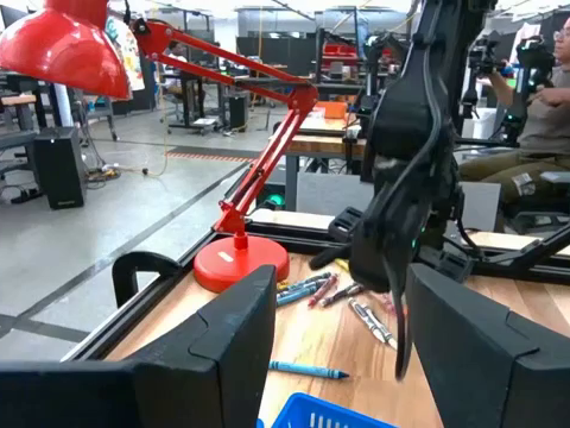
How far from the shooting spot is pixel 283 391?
0.390 metres

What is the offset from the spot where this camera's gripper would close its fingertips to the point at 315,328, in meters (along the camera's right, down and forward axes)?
(0.022, 0.124, 0.373)

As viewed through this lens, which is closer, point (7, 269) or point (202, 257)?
point (202, 257)

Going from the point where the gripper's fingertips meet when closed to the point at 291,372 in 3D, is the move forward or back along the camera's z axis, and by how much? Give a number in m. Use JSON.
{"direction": "forward", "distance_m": 0.305}

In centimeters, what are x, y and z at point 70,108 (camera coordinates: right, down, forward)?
(-202.7, -99.6, 376.2)

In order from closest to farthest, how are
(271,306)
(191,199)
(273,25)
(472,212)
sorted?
(271,306) → (472,212) → (191,199) → (273,25)

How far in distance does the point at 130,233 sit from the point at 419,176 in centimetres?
272.5

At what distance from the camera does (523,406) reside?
56 millimetres

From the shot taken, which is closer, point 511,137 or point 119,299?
point 119,299

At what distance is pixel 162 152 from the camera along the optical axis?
195.58 inches

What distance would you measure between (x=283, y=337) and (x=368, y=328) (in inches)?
4.28

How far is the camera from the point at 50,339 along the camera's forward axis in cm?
174.1

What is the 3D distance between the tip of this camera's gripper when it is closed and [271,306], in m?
0.026

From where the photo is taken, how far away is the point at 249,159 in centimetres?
468.9

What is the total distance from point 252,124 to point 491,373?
248.02 inches

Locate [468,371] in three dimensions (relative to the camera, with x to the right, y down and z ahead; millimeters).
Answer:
(35, 30, 71)

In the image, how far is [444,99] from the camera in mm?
355

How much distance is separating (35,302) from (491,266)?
2161mm

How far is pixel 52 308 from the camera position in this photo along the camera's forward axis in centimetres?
196.0

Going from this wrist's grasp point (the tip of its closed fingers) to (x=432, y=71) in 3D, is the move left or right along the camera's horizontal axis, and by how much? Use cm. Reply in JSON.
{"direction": "right", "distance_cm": 13.0}

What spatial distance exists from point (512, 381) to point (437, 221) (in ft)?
1.861

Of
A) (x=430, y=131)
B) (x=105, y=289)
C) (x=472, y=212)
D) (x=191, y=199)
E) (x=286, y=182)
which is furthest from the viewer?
(x=191, y=199)

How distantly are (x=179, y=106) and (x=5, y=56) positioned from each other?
5988 mm

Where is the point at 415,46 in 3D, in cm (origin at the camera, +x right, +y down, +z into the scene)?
(13.4, -17.1, 38.7)

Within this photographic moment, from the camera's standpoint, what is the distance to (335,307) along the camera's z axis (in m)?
0.521

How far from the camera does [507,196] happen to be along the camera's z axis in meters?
1.524

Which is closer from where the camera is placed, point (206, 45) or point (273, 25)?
point (206, 45)
